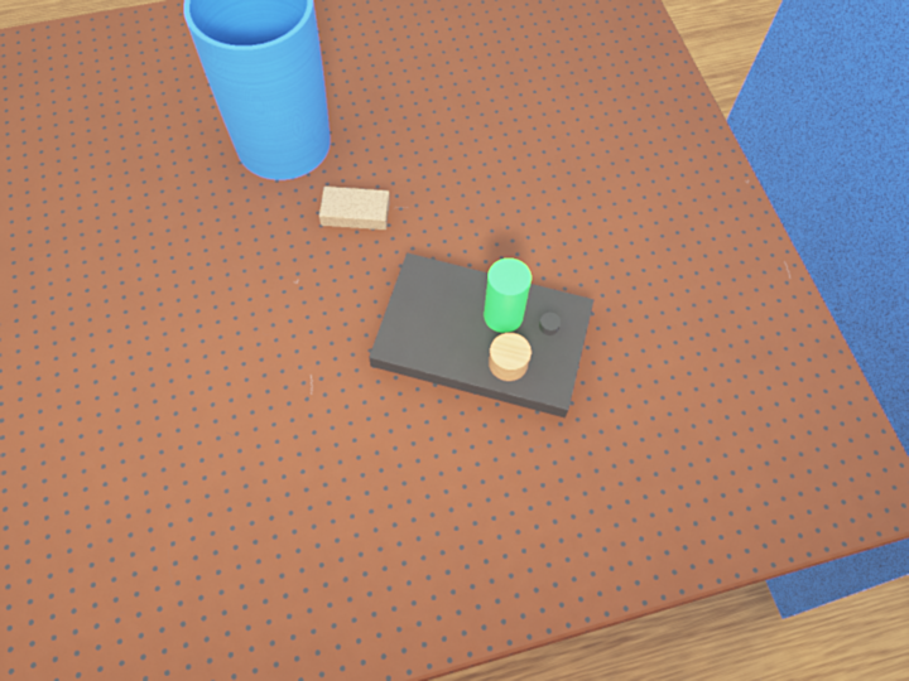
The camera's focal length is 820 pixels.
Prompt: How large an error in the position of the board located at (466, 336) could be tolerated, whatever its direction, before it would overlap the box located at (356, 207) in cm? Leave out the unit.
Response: 4

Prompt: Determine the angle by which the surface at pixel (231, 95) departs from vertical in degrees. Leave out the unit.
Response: 2

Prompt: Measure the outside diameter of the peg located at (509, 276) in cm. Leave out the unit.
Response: 3

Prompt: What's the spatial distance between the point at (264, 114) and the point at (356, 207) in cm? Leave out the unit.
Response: 10

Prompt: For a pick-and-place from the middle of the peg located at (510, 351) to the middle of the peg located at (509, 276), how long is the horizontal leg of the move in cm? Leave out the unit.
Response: 4

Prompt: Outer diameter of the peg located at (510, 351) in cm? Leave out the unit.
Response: 3

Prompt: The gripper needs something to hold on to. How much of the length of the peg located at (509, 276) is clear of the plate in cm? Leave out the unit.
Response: 5

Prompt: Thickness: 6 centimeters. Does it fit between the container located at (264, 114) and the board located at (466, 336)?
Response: yes

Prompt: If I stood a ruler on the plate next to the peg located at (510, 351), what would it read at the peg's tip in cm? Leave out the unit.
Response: 2

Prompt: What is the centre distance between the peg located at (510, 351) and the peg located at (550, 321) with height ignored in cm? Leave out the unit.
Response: 4

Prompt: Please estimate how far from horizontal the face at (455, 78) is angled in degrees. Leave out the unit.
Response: 0

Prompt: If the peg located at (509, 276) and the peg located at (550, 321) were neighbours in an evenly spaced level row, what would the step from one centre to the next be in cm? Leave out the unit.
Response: 3

